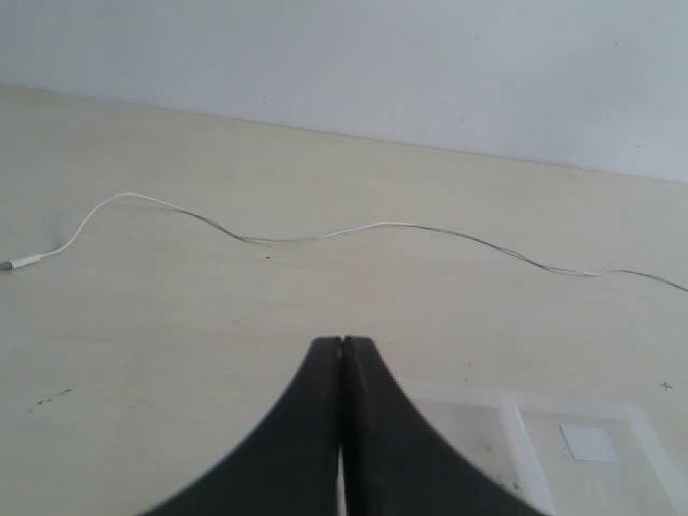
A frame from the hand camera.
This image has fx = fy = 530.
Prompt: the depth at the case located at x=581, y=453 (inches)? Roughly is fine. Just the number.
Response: 13

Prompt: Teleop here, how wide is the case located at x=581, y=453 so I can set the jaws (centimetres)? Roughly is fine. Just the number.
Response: 3

